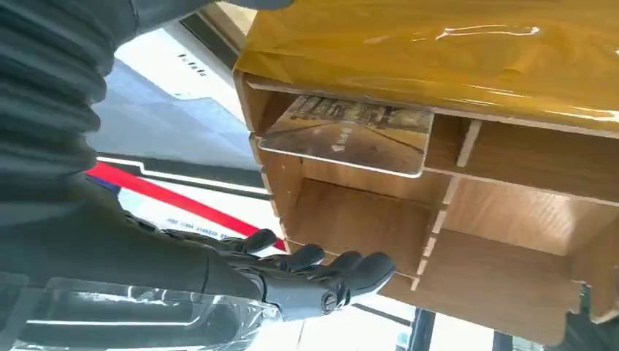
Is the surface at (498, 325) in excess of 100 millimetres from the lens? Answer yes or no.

yes

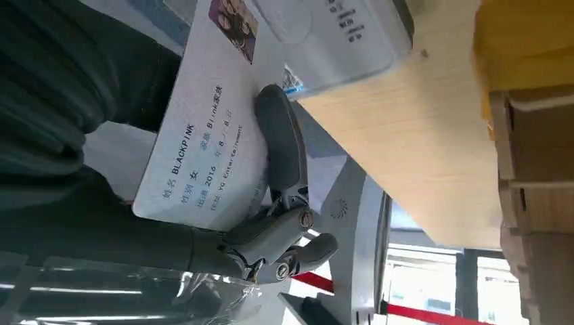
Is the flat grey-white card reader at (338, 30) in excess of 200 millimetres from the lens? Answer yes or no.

no

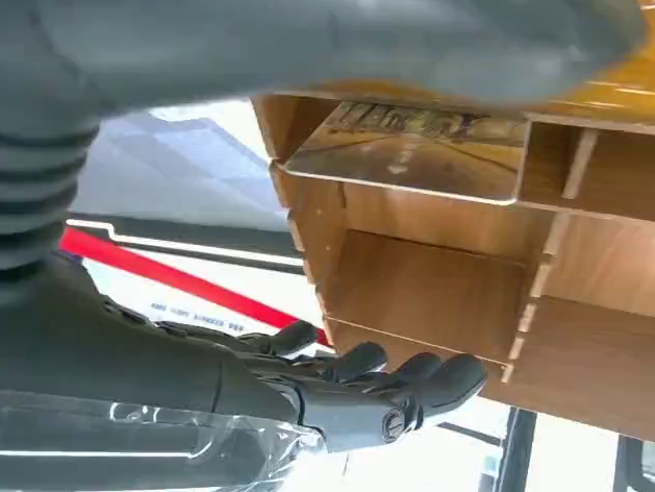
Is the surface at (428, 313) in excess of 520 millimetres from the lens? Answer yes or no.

no

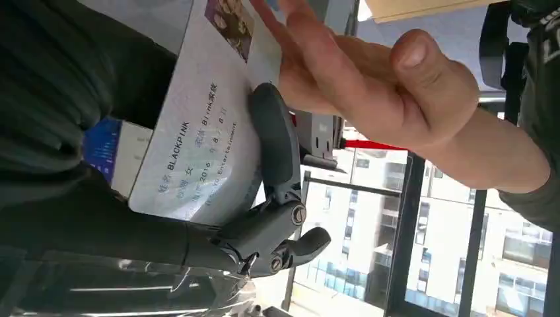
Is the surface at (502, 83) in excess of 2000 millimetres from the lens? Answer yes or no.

no

